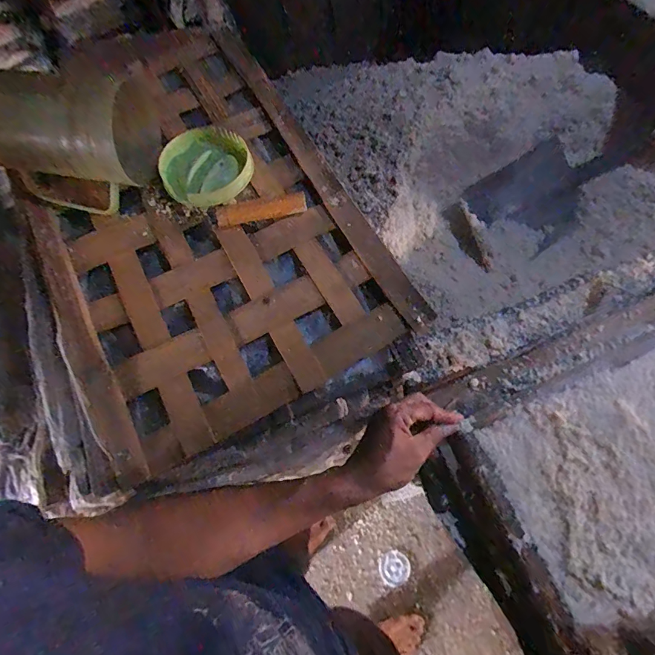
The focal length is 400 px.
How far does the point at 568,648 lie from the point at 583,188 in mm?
966

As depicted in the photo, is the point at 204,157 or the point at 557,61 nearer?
the point at 204,157

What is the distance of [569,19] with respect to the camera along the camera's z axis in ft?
3.191

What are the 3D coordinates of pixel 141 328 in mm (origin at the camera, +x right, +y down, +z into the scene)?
(-202, 0, 437)

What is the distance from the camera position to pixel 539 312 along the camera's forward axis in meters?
0.661

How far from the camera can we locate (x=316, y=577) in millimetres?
1216

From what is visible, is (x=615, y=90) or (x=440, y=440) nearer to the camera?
(x=440, y=440)

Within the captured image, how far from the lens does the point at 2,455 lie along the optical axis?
525 millimetres

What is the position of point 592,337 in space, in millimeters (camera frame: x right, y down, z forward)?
(330, 12, 508)

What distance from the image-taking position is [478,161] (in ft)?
3.111

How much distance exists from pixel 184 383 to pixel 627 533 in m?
0.471

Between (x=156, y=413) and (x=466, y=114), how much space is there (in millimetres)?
873

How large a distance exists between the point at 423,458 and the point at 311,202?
0.317 meters

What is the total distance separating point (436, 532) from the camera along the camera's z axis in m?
1.260

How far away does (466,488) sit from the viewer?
45.4 cm

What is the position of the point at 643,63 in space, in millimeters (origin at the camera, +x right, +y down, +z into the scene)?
(706, -590, 901)

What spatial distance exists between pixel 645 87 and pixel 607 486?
0.958 m

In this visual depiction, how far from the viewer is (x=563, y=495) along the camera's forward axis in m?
0.430

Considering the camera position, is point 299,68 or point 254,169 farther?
point 299,68

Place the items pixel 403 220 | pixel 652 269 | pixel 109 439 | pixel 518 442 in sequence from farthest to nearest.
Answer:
pixel 403 220, pixel 652 269, pixel 518 442, pixel 109 439

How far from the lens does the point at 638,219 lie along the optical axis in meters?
0.956

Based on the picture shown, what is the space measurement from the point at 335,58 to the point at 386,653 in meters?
1.334

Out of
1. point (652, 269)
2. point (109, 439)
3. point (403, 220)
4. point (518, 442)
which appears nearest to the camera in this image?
point (109, 439)
